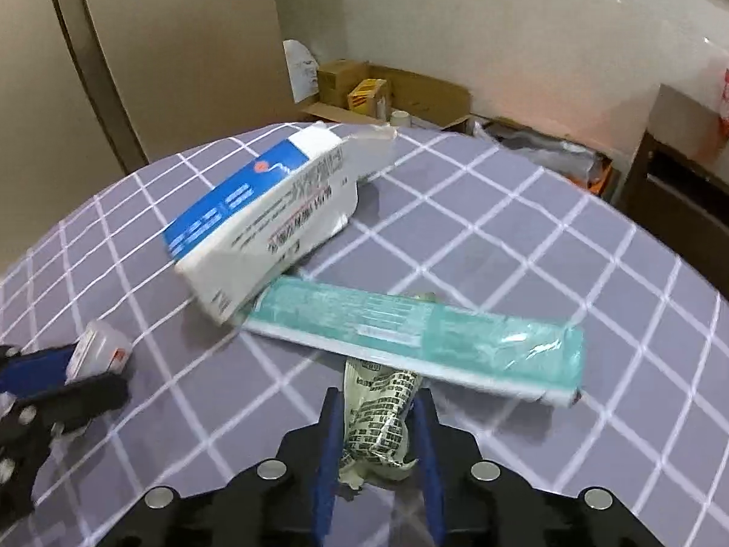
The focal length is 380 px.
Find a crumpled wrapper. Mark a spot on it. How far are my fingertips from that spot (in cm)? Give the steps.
Where the fingertips would meet: pixel (382, 410), depth ≈ 12.9 cm
Crumpled wrapper: pixel (381, 425), depth ≈ 11.2 cm
Forward = object depth - fingertip depth = 11.2 - 12.9 = -1.7 cm
Right of the fingertips ≈ -0.1 cm
Down from the fingertips ≈ 0.0 cm
Straight-line distance = sqrt(forward^2 + right^2 + down^2) = sqrt((-1.7)^2 + (-0.1)^2 + 0.0^2) = 1.7 cm
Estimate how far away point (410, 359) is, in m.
0.125
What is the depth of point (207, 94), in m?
0.697
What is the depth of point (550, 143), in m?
0.730
